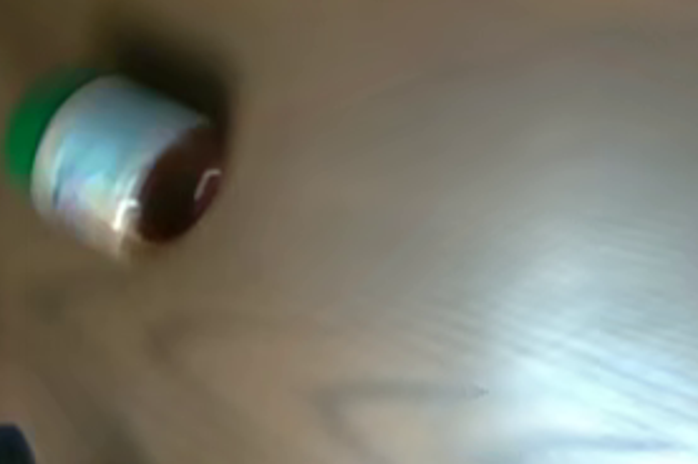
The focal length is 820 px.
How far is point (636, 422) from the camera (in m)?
0.352
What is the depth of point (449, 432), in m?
0.395
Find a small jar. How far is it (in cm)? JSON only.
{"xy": [112, 152], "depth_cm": 36.4}
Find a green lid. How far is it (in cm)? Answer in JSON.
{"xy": [54, 89], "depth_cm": 38.1}
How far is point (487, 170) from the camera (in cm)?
35.5
